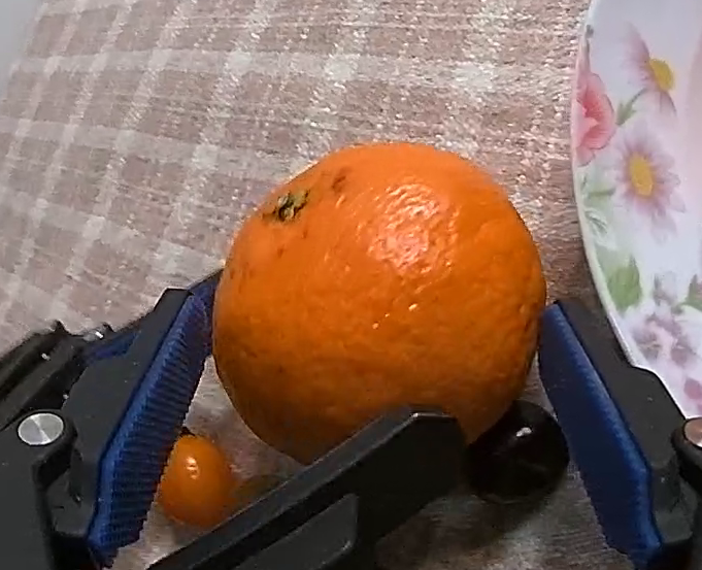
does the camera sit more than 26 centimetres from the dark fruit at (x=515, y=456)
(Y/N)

N

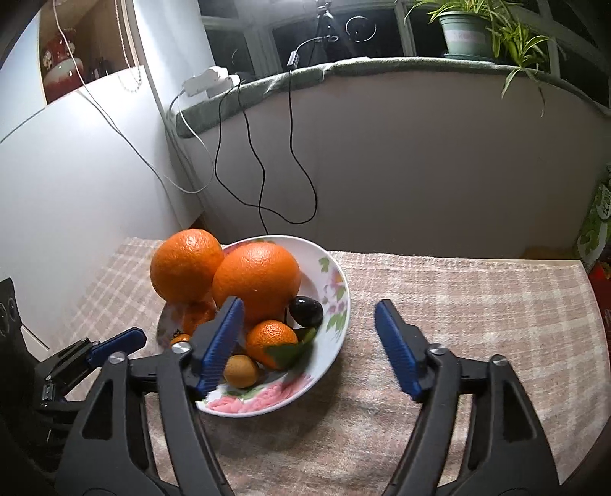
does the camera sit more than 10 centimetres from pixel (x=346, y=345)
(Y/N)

Y

